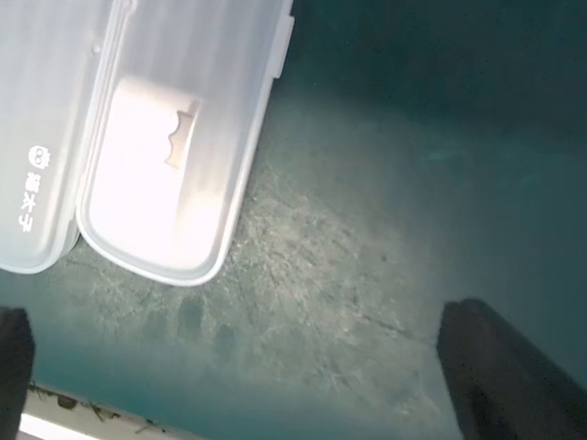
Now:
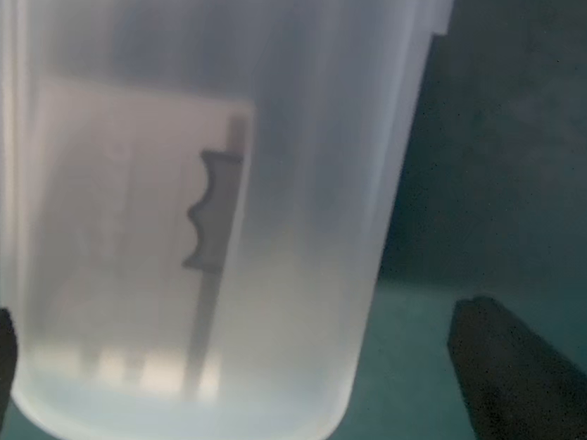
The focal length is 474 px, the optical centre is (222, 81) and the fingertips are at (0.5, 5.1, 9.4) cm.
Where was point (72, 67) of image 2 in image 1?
[136, 71]
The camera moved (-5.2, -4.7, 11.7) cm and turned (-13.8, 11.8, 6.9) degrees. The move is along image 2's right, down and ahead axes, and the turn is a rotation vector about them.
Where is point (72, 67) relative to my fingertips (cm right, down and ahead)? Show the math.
Same point in image 1: (136, 71)
Lens distortion: small
Corrected for the turn = (136, 71) rotated by (13.8, -11.8, -6.9) degrees = (17, -33)
Disparity in y = -33 - 67 = -100 px
Pixels from centre = -33 - 81 = -114 px
Depth = (focal length * move down - pixels from centre * move ahead) / disparity = (474 * (-4.7) - (-114) * 11.7) / (-100) = (-2227.8 - (-1333.8)) / (-100) = -894 / (-100) = 8.9 cm
Right of the camera = (x - centre x) * depth / focal length = (72 - 222) * 8.9 / 474 = -2.8 cm
Down from the camera = (y - centre y) * depth / focal length = (67 - 81) * 8.9 / 474 = -0.3 cm
Offset = (right, down, depth) - fingertips = (-2.8, -0.3, 8.9) - (0.5, 5.1, 9.4) = (-3.3, -5.4, -0.5) cm
Between the fingers? no
